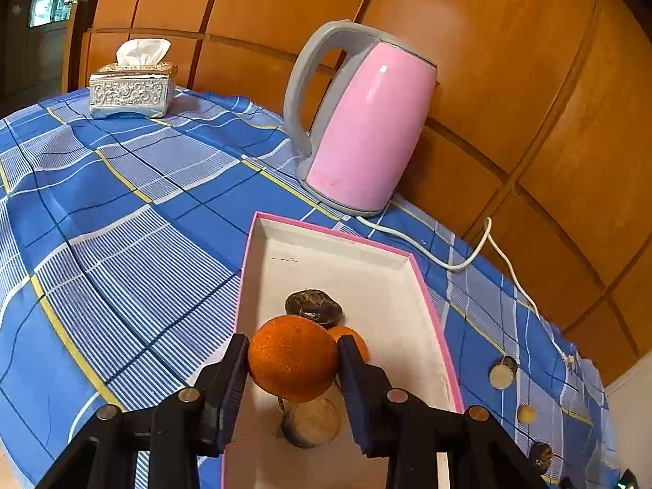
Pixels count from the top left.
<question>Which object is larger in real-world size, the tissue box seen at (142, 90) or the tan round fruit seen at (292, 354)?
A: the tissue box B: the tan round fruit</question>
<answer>A</answer>
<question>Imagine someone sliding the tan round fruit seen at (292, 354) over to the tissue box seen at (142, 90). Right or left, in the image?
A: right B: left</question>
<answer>B</answer>
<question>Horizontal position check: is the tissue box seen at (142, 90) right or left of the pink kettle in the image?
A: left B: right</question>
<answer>A</answer>
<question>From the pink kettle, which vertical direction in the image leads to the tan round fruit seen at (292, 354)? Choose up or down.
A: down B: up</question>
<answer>A</answer>
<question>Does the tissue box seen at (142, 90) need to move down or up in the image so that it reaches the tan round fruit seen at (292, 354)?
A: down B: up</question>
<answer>A</answer>
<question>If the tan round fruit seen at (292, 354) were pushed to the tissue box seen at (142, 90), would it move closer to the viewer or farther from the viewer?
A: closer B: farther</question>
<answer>B</answer>
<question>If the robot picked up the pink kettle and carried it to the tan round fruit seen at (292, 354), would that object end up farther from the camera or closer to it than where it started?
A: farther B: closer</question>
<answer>B</answer>
